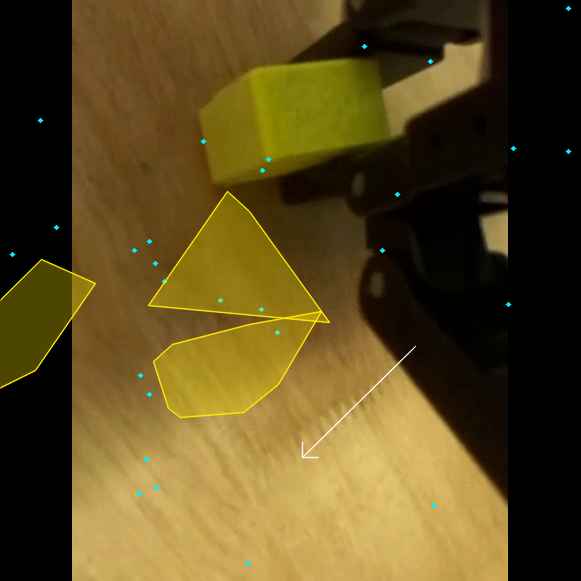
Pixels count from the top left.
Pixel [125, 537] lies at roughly 0.153 metres from the camera.
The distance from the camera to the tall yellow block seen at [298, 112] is 0.131 metres.
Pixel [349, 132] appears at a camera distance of 0.135 metres.
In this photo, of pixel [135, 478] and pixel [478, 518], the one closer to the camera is pixel [135, 478].
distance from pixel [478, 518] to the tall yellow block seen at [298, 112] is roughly 0.125 metres
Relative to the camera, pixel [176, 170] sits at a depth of 0.155 metres.
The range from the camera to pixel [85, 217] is 0.147 metres.
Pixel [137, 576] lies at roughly 0.154 metres from the camera.
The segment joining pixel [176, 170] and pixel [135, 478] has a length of 0.070 metres.
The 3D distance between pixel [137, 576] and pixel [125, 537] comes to 0.009 metres.
